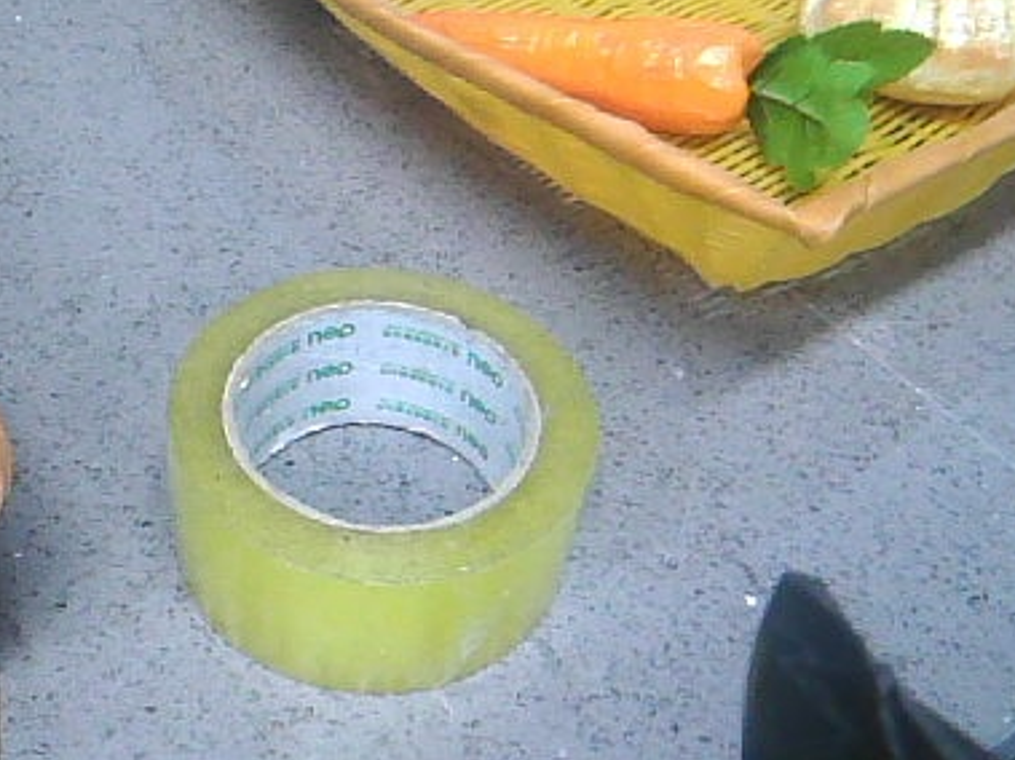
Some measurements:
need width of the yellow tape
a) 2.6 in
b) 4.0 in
b)
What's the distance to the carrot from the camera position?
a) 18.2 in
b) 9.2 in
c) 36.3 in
a)
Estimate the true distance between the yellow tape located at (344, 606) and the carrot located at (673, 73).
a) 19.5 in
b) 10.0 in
b)
